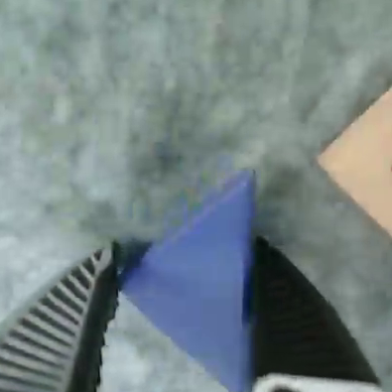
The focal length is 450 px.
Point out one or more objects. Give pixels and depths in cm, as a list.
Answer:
- dark blue triangle (199, 282): 11.0 cm

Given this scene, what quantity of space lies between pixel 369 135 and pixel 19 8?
0.254ft

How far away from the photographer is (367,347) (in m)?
0.131

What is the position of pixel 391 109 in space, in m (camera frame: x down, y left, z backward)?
(-0.018, -0.042, -0.100)

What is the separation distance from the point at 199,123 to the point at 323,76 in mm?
27

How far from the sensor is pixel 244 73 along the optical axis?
3.71 inches

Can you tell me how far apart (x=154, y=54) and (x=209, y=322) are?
6.6 centimetres

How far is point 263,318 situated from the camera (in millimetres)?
97

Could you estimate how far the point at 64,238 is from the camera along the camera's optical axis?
109 millimetres

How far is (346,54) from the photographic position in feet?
0.308

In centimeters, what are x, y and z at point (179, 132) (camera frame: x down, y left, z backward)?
(-1.4, 0.4, -9.9)

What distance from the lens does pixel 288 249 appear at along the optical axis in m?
0.114

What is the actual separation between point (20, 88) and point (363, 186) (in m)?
0.080

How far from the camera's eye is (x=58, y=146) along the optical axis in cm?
9.8

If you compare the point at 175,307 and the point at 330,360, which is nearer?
the point at 330,360

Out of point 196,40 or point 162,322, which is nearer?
point 196,40

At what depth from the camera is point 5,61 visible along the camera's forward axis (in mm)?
90
